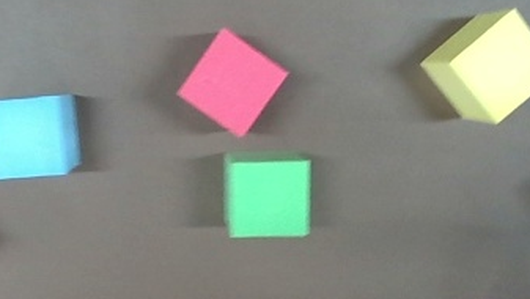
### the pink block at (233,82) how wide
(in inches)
Side to side, the width of the pink block at (233,82) is about 2.3 inches.

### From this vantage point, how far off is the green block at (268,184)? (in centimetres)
The distance between the lens and the green block at (268,184) is 47.5 centimetres.

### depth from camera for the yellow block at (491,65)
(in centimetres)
From the viewpoint of this photo, the yellow block at (491,65) is 46.0 centimetres away.

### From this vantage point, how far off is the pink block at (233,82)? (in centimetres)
The pink block at (233,82) sits 46.0 centimetres from the camera.

